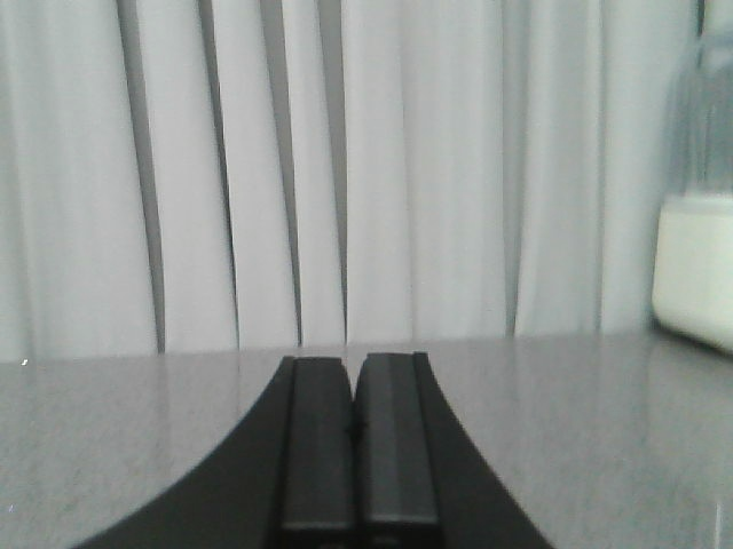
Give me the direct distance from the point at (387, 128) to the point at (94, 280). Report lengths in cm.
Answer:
42.5
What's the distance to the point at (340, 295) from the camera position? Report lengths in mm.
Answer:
761
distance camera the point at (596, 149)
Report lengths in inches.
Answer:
31.4
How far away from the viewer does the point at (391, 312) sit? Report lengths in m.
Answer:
0.775
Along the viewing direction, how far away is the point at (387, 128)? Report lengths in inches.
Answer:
29.1
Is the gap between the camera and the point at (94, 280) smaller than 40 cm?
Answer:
No.
